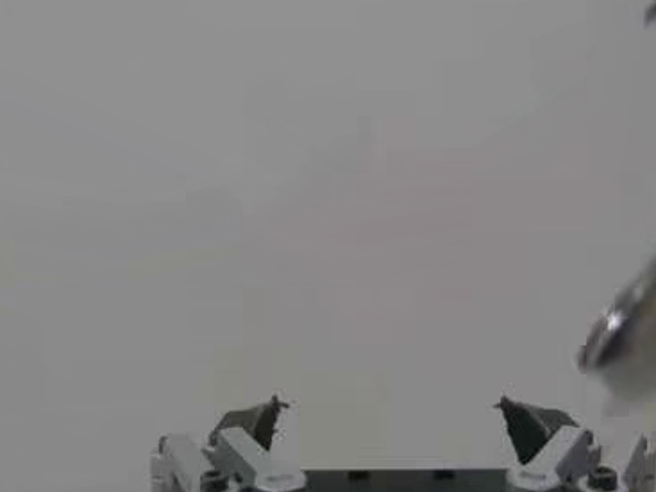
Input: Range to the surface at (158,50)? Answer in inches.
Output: 27.8
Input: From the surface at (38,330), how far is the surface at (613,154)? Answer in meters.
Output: 0.657
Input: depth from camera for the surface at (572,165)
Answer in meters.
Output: 0.646
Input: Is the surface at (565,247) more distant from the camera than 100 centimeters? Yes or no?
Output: no
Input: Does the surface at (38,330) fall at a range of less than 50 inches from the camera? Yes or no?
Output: yes
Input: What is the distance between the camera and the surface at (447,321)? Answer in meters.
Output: 0.619
